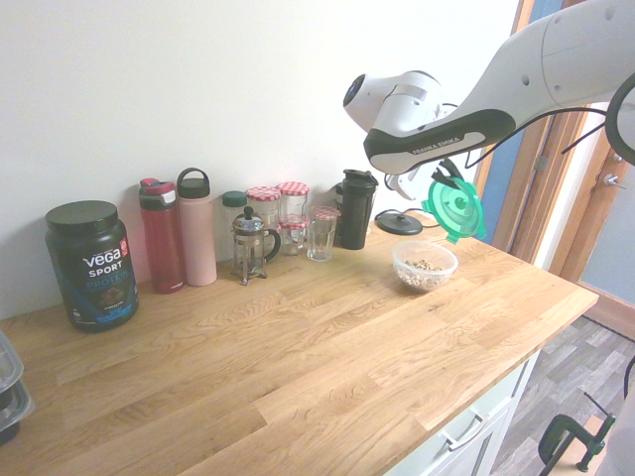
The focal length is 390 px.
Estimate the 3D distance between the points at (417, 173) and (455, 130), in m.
0.293
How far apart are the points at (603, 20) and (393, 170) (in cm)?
32.6
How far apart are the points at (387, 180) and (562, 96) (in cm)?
39.0
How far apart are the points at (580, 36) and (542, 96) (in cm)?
6.9
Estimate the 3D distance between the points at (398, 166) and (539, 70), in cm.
24.4
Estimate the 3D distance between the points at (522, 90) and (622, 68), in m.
0.096
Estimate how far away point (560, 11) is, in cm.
44.4
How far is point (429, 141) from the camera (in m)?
0.563
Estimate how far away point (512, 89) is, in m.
0.467
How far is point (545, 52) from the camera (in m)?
0.437
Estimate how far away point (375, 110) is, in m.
0.706
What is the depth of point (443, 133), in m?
0.540
